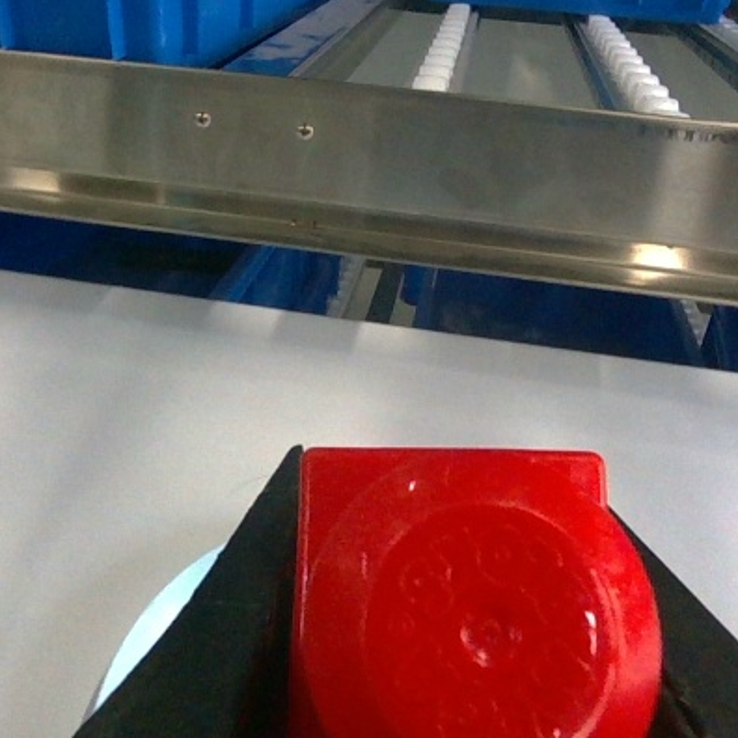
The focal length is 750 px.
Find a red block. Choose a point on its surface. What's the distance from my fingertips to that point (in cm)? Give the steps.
Where the fingertips would meet: at (422, 474), depth ≈ 10.1 cm
Red block: at (478, 602), depth ≈ 6.2 cm
Forward = object depth - fingertip depth = 6.2 - 10.1 = -3.9 cm
Right of the fingertips ≈ 0.1 cm
Down from the fingertips ≈ 0.2 cm
Straight-line distance = √(forward² + right² + down²) = √((-3.9)² + 0.1² + 0.2²) = 3.9 cm
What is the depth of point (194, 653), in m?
0.062
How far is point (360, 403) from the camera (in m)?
0.454
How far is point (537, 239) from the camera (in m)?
0.413
